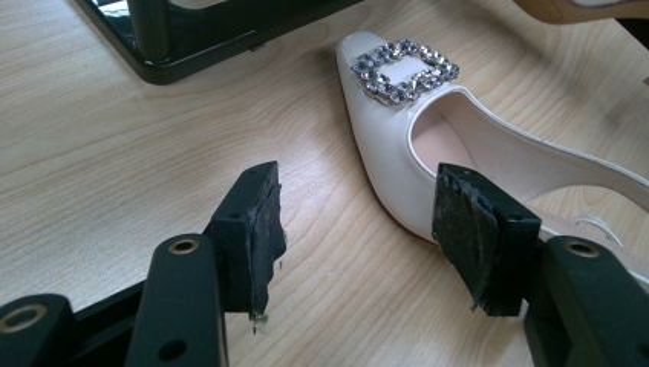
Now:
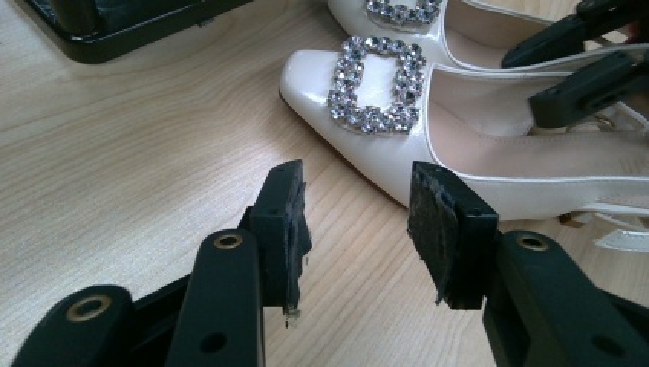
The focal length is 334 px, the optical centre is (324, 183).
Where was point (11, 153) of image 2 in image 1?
[96, 164]
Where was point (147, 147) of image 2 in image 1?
[209, 162]
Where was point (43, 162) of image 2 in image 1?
[122, 173]
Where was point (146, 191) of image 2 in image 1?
[208, 202]
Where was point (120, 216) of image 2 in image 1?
[186, 224]
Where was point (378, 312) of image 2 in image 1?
[412, 321]
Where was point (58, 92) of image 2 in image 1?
[133, 110]
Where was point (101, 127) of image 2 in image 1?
[169, 143]
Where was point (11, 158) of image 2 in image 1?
[96, 168]
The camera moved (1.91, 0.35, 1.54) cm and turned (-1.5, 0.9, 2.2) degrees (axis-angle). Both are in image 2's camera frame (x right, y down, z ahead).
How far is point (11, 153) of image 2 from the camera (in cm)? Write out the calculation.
Same point in image 1: (96, 164)
Lens distortion: small
With the camera's turn undone = (96, 164) rotated by (1.5, -0.9, -2.2) degrees = (87, 164)
Shift in x = 87 - 11 = 76 px
Pixels from centre = 87 - 324 = -237 px
Depth = (focal length * move right - pixels from centre * move ahead) / shift = (334 * 1.91 - (-237) * 1.54) / 76 = (637.94 - (-364.98)) / 76 = 1002.92 / 76 = 13.2 cm
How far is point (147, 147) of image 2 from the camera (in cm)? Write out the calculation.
Same point in image 1: (209, 162)
Lens distortion: small
With the camera's turn undone = (209, 162) rotated by (1.5, -0.9, -2.2) degrees = (202, 158)
Shift in x = 202 - 147 = 55 px
Pixels from centre = 202 - 324 = -122 px
Depth = (focal length * move right - pixels from centre * move ahead) / shift = (334 * 1.91 - (-122) * 1.54) / 55 = (637.94 - (-187.88)) / 55 = 825.82 / 55 = 15.0 cm
